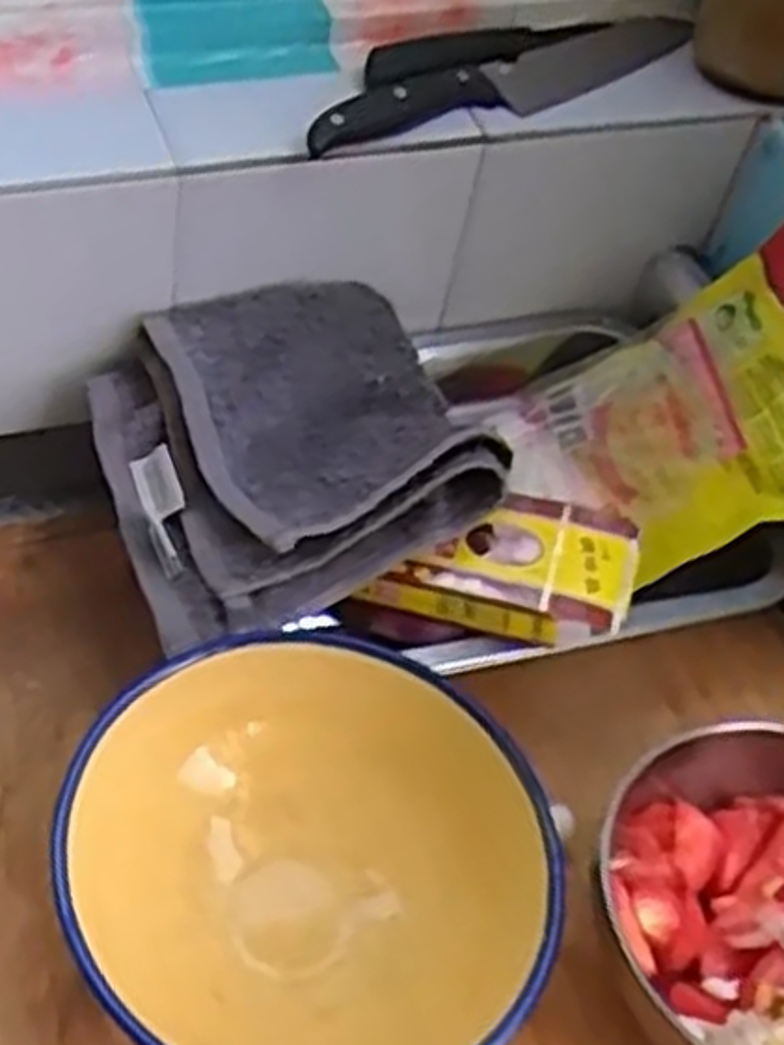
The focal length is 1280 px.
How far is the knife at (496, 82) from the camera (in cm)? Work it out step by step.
Edges: (319, 116), (689, 41)
Physical span across the line of sight ≈ 18.2 cm
Span in the image = √((689 − 319)² + (116 − 41)²) = 378 px
Depth = focal length × physical span ÷ span in the image = 1280 × 18.2 ÷ 378 = 61.6 cm
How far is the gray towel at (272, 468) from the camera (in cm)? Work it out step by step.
Edges: (134, 570), (509, 446)
Physical span across the line of sight ≈ 17.8 cm
Span in the image = √((509 − 134)² + (570 − 446)²) = 395 px
Depth = focal length × physical span ÷ span in the image = 1280 × 17.8 ÷ 395 = 57.7 cm
